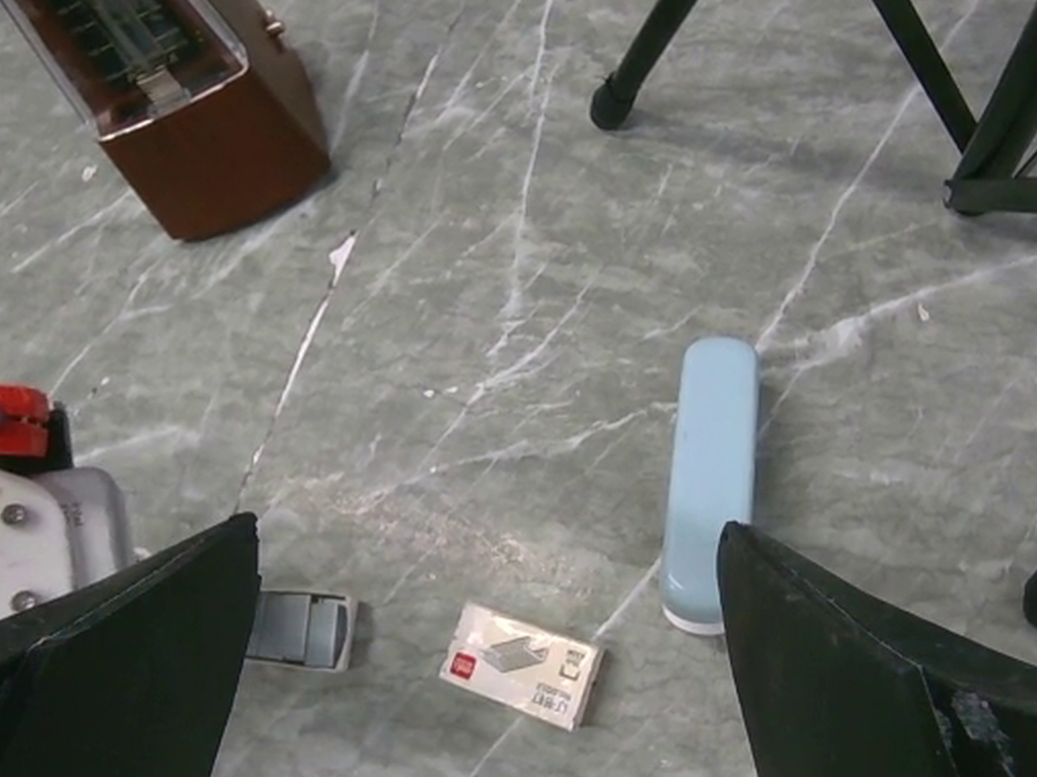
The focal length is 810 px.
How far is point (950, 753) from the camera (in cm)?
7.0
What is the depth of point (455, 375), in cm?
35.9
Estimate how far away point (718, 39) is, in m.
0.383
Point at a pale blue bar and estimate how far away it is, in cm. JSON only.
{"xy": [712, 479], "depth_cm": 27.3}
